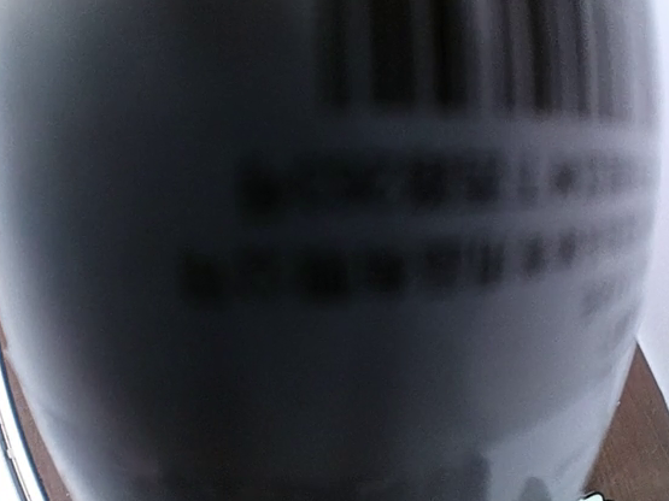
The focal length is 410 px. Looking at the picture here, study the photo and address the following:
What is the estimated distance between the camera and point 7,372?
0.22m

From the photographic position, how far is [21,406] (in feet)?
0.70

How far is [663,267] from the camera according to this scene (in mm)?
474

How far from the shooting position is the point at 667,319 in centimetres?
48.2

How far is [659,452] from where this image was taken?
0.42 m

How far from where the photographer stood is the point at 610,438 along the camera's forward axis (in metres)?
0.39

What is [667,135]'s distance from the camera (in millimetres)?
423

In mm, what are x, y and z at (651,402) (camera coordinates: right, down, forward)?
(473, 234, 456)

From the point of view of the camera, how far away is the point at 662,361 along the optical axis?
0.50m

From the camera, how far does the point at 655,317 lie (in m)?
0.50
